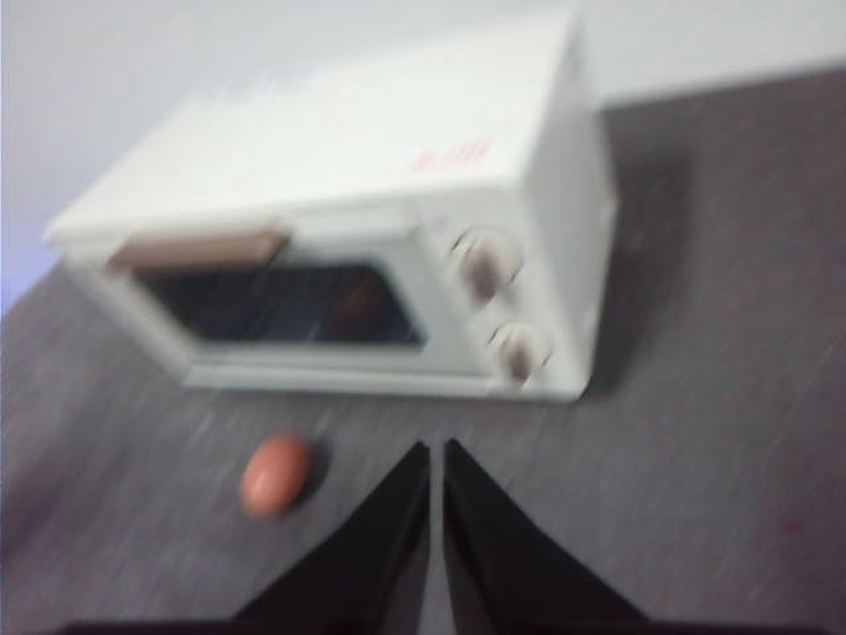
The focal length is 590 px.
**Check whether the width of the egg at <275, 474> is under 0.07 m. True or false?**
True

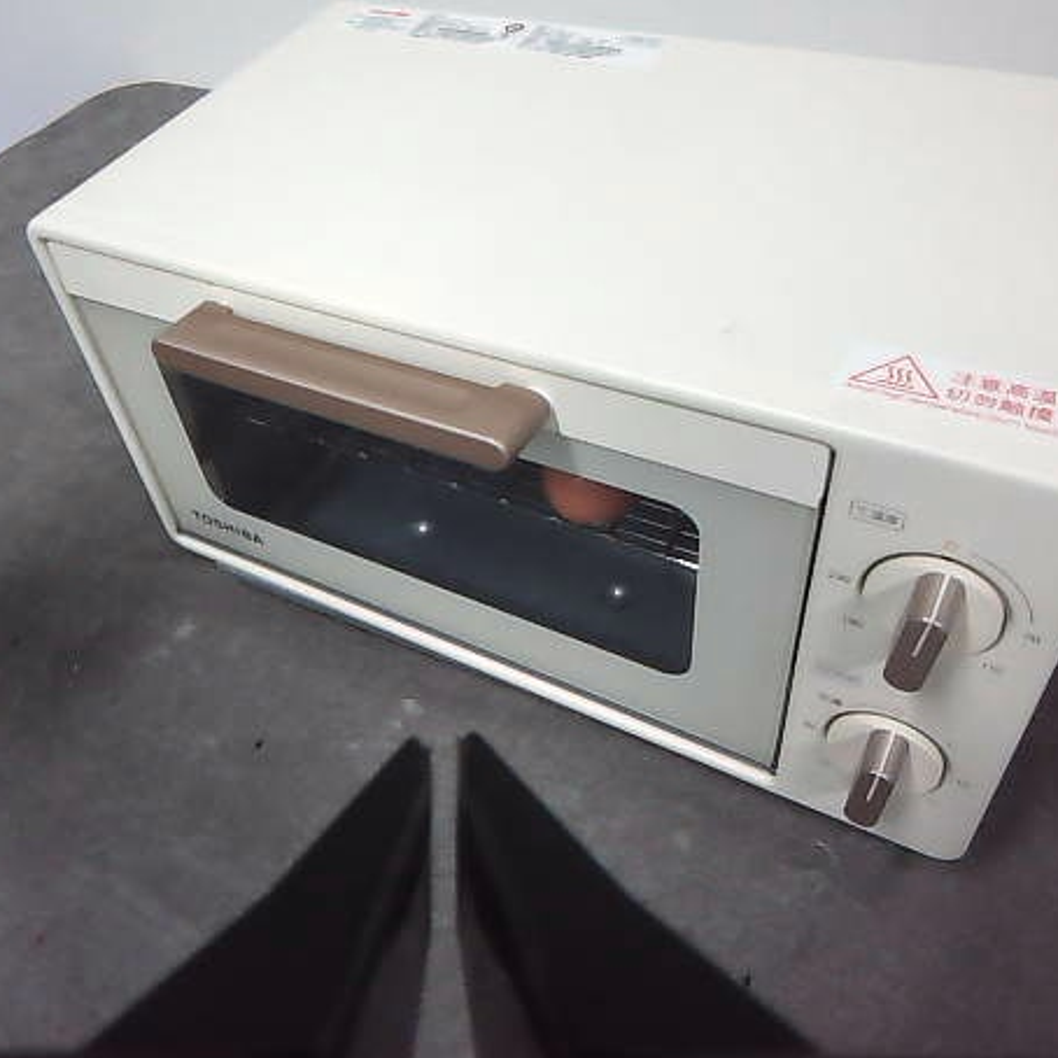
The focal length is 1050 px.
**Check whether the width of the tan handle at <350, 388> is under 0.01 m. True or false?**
False

